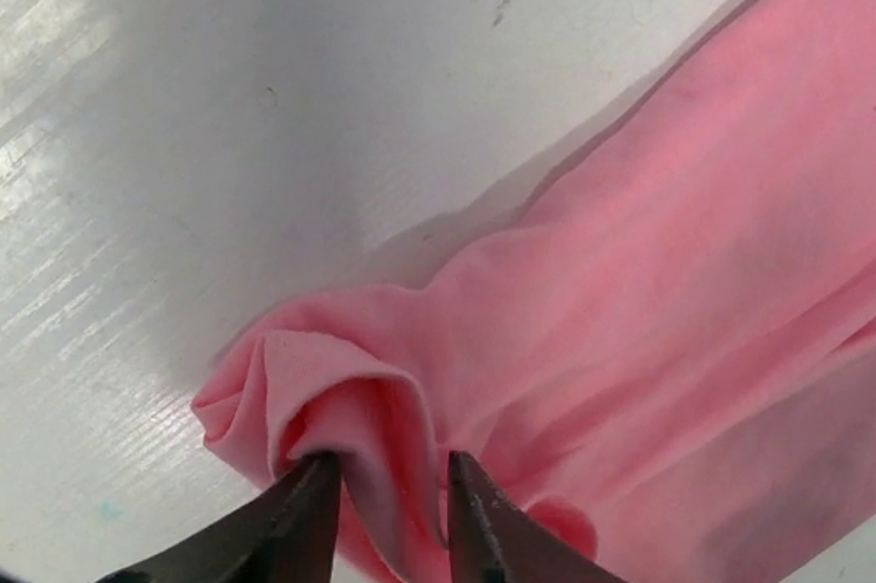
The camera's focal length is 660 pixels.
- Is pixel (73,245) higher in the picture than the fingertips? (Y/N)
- Y.
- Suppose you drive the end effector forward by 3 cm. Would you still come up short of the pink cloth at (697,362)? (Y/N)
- Y.
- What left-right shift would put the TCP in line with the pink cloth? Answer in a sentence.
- The left/right displacement of the pink cloth relative to the tool tip is 9 cm to the right.
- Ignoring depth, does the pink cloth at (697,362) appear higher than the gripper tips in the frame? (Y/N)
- Y.
